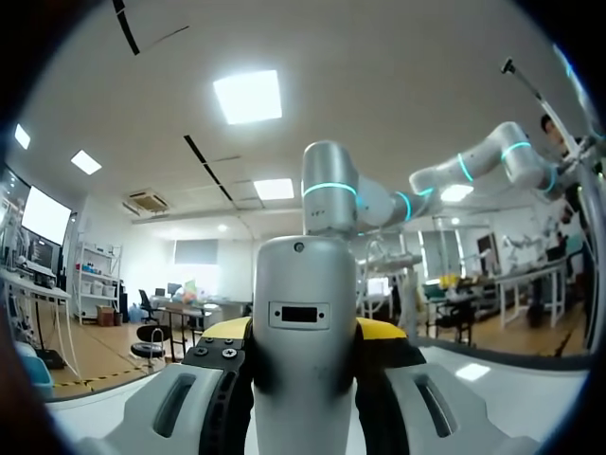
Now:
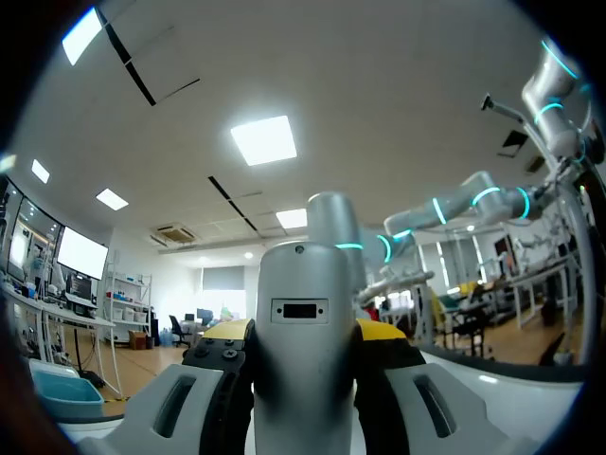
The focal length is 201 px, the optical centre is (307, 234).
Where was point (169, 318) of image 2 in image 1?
[139, 292]
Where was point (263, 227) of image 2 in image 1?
[239, 198]
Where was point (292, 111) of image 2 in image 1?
[282, 65]
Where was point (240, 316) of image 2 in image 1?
[209, 292]
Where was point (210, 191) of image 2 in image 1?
[186, 153]
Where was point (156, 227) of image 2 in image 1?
[129, 193]
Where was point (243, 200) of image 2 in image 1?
[220, 164]
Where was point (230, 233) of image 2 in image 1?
[204, 202]
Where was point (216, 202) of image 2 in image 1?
[191, 166]
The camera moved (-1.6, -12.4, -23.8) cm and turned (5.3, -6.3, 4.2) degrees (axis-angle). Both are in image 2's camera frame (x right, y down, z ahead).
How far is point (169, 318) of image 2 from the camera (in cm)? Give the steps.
Same point in image 1: (139, 292)
Lens distortion: too large to triangulate
Depth by eye ≈ 392.4 cm
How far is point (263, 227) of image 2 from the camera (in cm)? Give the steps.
Same point in image 1: (239, 198)
Lens distortion: small
With the camera's turn undone = (239, 198) rotated by (-5.3, 6.3, -4.2) degrees = (262, 222)
Parallax in y = 222 - 227 = -5 px, too small to triangulate
Depth by eye ≈ 383.0 cm
